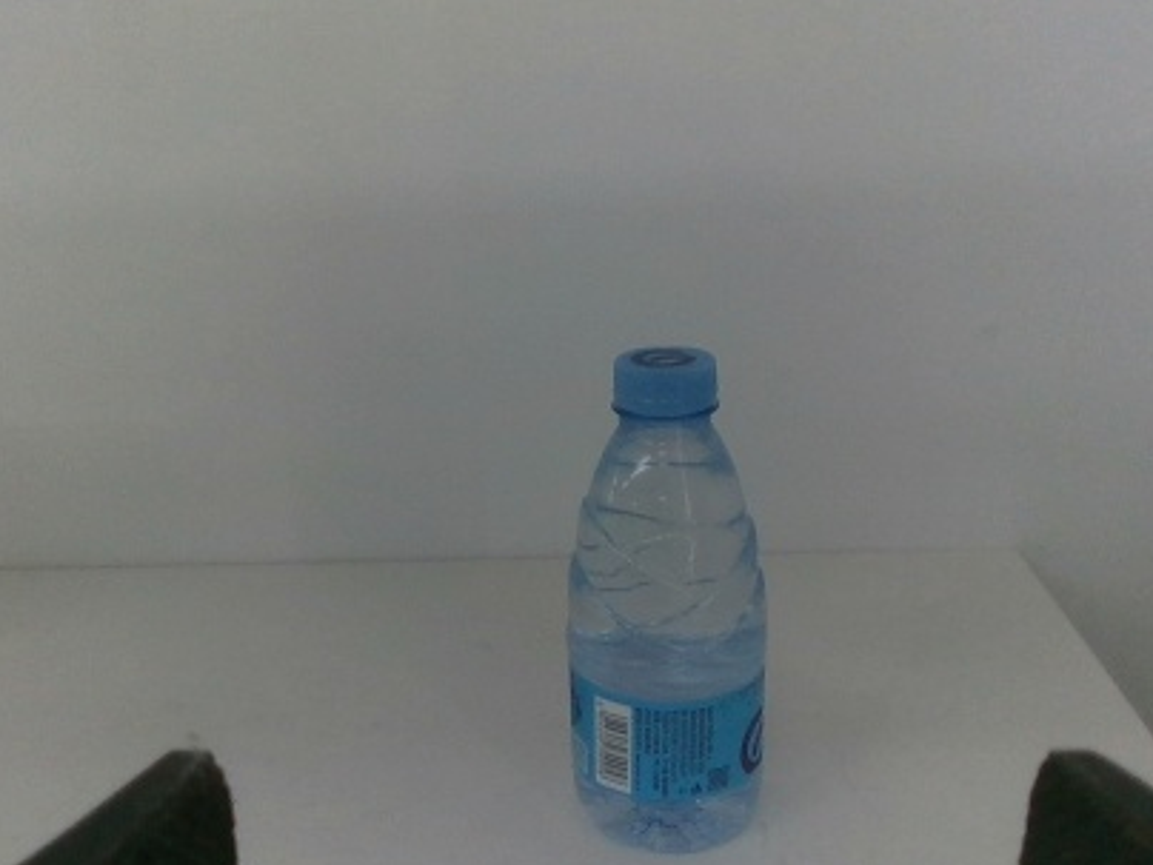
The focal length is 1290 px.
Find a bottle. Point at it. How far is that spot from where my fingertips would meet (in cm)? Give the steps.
Where the fingertips would meet: at (621, 860), depth ≈ 11.9 cm
Bottle: at (669, 603), depth ≈ 39.3 cm
Ahead = object depth - fingertip depth = 39.3 - 11.9 = 27.4 cm
Right of the fingertips ≈ 3.2 cm
Down from the fingertips ≈ -0.4 cm
Total distance = √(ahead² + right² + down²) = √(27.4² + 3.2² + (-0.4)²) = 27.6 cm
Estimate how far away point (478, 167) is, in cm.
56.7
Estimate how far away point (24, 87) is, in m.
0.558
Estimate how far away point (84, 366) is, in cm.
60.9
